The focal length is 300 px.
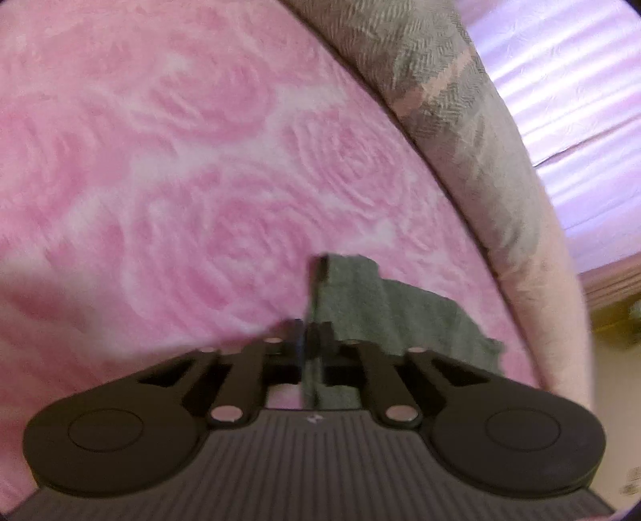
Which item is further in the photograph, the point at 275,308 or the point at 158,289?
the point at 275,308

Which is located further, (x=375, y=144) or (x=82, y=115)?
(x=375, y=144)

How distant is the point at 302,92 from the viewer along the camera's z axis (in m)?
0.227

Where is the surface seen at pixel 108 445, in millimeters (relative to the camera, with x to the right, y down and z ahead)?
(-43, 38, 42)

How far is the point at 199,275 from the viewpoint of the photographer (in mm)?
131

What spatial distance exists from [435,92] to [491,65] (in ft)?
3.607

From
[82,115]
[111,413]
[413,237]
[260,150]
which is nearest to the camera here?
[111,413]

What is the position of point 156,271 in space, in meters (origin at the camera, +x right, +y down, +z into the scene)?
(-0.070, 0.003, 0.118)

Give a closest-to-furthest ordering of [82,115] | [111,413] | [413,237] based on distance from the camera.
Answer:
[111,413]
[82,115]
[413,237]

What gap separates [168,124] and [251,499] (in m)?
0.172

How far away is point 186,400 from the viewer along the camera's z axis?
2.57 inches

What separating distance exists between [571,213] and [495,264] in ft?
4.302

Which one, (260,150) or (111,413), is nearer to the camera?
(111,413)

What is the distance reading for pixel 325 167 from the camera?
0.700 ft

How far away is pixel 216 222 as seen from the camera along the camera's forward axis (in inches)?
5.71

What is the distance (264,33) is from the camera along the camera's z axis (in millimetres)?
224

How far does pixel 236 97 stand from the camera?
0.179m

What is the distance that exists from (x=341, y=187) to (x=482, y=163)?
21.8 cm

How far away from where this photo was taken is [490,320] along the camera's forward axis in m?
0.340

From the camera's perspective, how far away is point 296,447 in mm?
51

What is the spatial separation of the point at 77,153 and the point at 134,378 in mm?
112

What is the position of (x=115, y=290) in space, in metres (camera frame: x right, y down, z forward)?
(-0.083, 0.011, 0.104)

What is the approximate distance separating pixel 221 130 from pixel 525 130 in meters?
1.436
